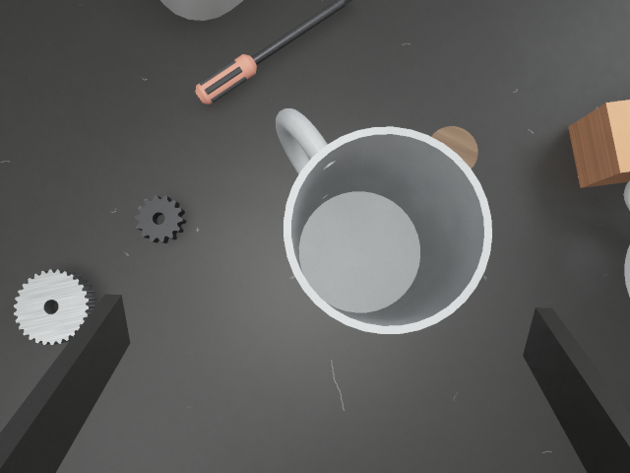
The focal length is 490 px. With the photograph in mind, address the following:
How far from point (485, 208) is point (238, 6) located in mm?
223

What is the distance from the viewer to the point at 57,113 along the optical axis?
1.014 ft

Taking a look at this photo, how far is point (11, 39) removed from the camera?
31.4cm

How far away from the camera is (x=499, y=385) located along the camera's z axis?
0.292 meters

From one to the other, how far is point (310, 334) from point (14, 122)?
230mm

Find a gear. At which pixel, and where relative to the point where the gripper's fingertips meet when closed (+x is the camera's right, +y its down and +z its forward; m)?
[153,215], offset (-0.100, -0.035, 0.171)

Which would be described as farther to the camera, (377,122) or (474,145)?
(377,122)

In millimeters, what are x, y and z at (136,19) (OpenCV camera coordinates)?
(-116, -141, 316)

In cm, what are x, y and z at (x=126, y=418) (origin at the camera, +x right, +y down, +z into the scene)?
(-11.2, 10.8, 28.9)

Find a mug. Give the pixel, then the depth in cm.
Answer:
(383, 225), 29.8 cm

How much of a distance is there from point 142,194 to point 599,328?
0.293 m

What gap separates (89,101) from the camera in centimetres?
31.0

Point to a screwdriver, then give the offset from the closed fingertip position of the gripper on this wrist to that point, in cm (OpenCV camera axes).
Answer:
[249,63], offset (-4.3, -12.8, 17.7)

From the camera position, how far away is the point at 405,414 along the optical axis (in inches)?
11.42

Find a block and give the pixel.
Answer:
(602, 145)

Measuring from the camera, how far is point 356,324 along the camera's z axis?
18.2 cm

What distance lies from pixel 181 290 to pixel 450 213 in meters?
0.167

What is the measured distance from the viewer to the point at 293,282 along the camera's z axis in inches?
11.74

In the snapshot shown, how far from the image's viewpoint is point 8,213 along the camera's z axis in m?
0.302

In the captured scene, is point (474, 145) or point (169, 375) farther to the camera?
point (169, 375)
